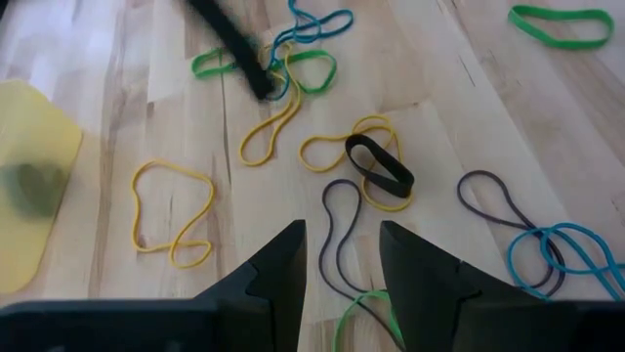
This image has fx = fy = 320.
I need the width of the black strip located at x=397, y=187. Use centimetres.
2.4 centimetres
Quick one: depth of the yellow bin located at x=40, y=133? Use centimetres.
28.7 centimetres
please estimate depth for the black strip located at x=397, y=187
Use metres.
0.212 metres
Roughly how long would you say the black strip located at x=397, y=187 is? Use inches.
2.4 inches
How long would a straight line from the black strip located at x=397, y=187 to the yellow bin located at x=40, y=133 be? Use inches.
12.6 inches
